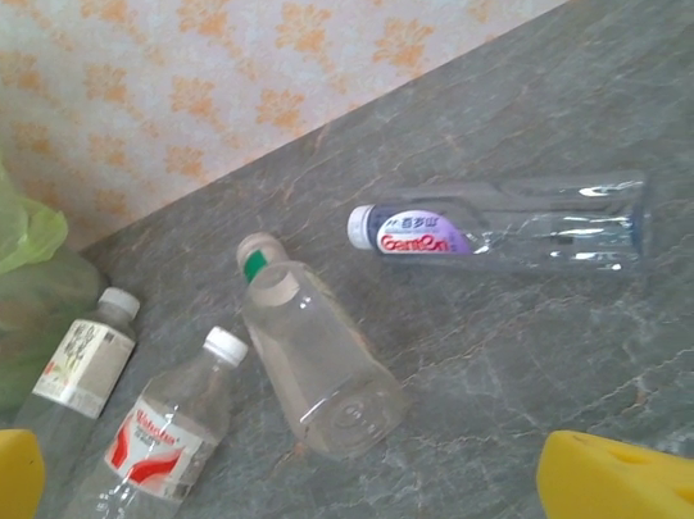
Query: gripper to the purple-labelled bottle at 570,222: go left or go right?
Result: Right, judging by the image.
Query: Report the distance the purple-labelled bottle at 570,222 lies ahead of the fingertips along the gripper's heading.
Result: 17.7cm from the fingertips.
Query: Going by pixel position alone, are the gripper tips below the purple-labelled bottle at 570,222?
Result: Yes.
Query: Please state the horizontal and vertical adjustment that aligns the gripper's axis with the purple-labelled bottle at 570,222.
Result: It's 14.7cm right and 2.1cm down.
